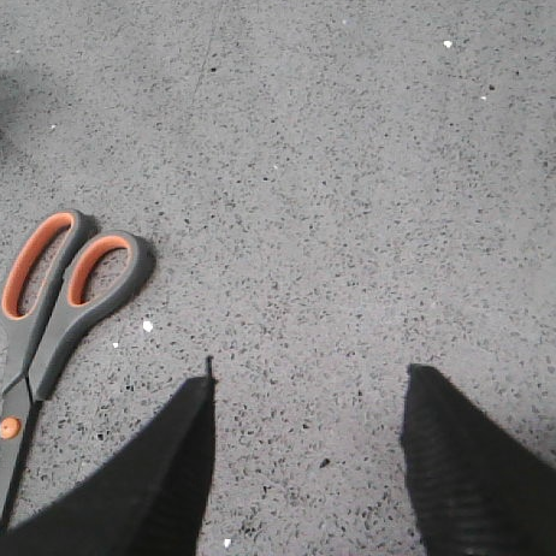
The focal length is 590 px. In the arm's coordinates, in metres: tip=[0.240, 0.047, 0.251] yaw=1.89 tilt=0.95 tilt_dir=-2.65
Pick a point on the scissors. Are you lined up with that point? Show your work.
Scissors: at (43, 333)
Going straight down, the gripper lands at: (401, 520)
Error right in the picture ≈ -0.167 m
Error up in the picture ≈ 0.094 m
Picture right, in the arm's axes = (cos(yaw), sin(yaw)) = (cos(1.89), sin(1.89)) = (-0.314, 0.949)
Picture up, in the arm's axes = (-sin(yaw), cos(yaw)) = (-0.949, -0.314)
Move = error right × picture right + error up × picture up = -0.167 × (-0.314, 0.949) + 0.094 × (-0.949, -0.314) = (-0.037, -0.188) m
Target = tip + move = (0.240, 0.047) + (-0.037, -0.188) = (0.203, -0.141) m
Length of the move = √((-0.037)² + (-0.188)²) = 0.192 m
Lined up (within 0.02 m)? 0.192 ≥ 0.02, so no
